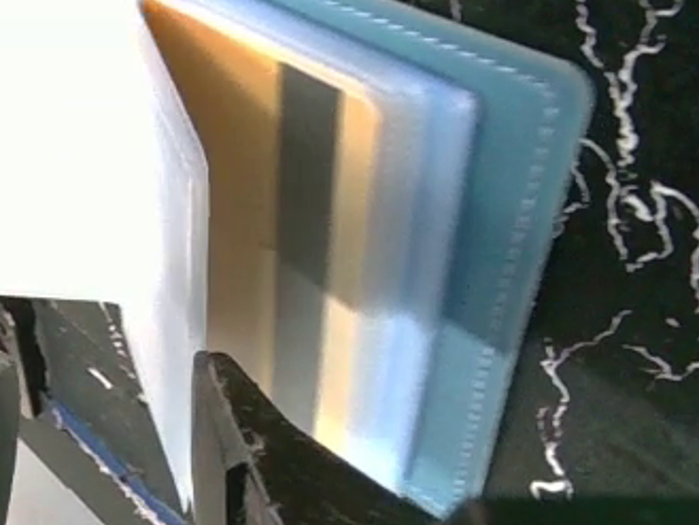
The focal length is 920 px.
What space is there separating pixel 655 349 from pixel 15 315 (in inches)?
9.51

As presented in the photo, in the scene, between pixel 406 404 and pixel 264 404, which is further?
pixel 406 404

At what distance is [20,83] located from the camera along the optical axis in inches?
6.96

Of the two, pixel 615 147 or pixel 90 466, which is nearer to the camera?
pixel 615 147

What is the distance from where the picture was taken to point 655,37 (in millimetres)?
118

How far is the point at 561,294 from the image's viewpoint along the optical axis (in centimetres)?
14.8

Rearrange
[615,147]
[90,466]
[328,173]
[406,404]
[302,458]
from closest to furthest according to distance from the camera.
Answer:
1. [302,458]
2. [615,147]
3. [328,173]
4. [406,404]
5. [90,466]

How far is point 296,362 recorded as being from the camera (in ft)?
0.60

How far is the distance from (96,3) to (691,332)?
0.11 metres

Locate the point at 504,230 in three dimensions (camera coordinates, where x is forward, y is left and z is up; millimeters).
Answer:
(145, -22, 5)

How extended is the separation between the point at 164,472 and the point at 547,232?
0.658 feet

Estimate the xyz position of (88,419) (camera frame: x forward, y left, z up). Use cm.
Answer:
(33.3, 9.7, -5.9)

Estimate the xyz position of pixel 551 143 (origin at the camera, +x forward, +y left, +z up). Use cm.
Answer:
(13.3, -2.6, 1.6)

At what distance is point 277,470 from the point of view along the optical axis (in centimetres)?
9.2

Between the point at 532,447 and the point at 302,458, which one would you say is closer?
the point at 302,458

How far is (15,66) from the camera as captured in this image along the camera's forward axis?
6.85 inches

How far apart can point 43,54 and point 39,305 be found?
0.16 m

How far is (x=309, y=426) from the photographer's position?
190 mm

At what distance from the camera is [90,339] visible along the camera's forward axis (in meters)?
0.29

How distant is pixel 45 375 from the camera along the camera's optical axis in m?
0.34

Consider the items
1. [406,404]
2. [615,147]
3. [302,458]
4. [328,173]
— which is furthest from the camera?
[406,404]
